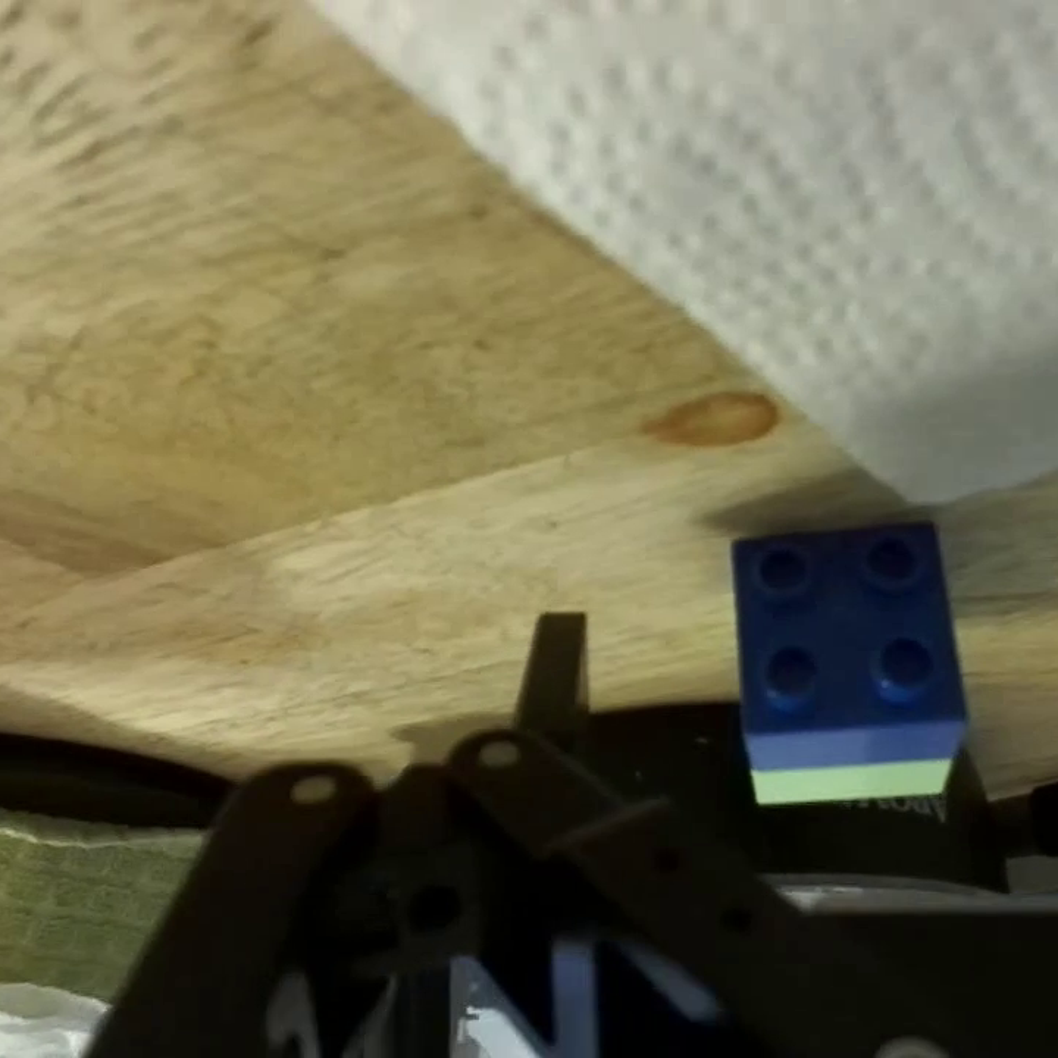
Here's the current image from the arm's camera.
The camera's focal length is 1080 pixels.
Seen from the camera, which is farther off, the paper towel @ <1033, 218> or the blue block @ <844, 614>?
=> the blue block
Range to the pale yellow-green block @ <910, 776>, in cm?
=> 18 cm
Grasp planning: width of the blue block @ <844, 614>, in cm?
=> 3 cm
